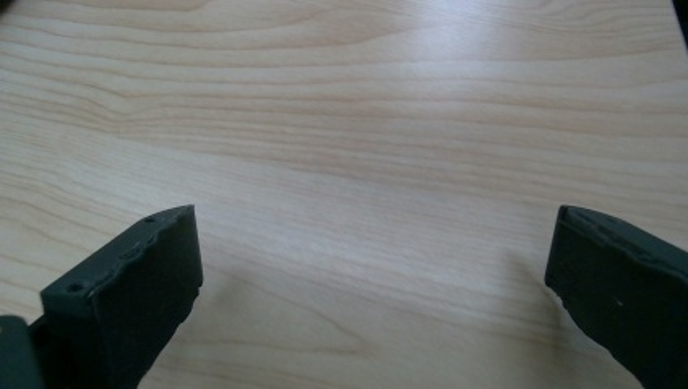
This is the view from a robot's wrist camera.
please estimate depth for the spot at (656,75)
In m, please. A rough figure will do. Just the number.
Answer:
0.13
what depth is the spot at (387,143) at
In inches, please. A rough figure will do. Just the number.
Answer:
5
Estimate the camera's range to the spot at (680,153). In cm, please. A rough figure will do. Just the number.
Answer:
12
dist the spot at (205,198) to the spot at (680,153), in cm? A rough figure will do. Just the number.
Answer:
16
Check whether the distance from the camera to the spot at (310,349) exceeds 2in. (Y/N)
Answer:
Y
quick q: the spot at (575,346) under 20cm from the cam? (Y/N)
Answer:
Y
